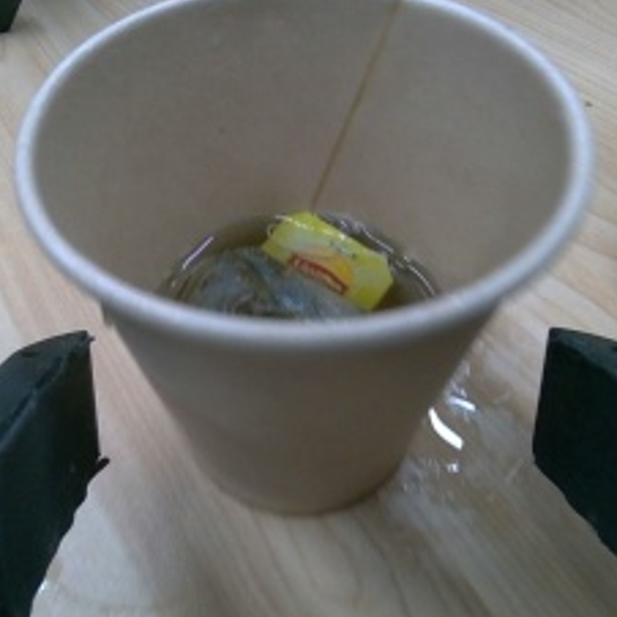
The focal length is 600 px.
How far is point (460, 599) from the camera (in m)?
0.12
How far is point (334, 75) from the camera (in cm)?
11.5
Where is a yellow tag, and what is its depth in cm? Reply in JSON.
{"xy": [307, 244], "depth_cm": 11.9}
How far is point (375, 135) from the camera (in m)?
0.12
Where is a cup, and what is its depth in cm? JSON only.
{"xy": [367, 107], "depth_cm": 11.8}
